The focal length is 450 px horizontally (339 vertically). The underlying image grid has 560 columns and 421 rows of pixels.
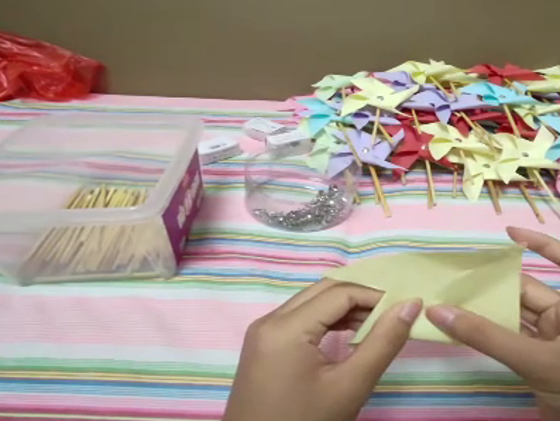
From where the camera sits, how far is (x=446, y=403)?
30.0 cm

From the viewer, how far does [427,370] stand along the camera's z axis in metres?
0.334

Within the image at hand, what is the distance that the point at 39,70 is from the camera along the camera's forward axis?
0.774 meters

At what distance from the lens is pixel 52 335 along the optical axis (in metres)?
0.393

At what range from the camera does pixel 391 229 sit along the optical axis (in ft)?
1.543

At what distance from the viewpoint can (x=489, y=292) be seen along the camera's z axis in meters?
0.228

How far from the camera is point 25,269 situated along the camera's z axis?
17.83 inches

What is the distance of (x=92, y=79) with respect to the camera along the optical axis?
80.3cm

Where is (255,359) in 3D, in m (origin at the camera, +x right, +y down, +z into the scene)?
(-0.008, 0.089, 0.215)

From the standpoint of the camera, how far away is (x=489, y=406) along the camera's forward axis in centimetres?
28.9

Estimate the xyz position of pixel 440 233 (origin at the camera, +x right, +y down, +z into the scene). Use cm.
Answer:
(17.2, 3.3, 45.6)

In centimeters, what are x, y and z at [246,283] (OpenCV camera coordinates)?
(-2.4, 8.4, 41.0)
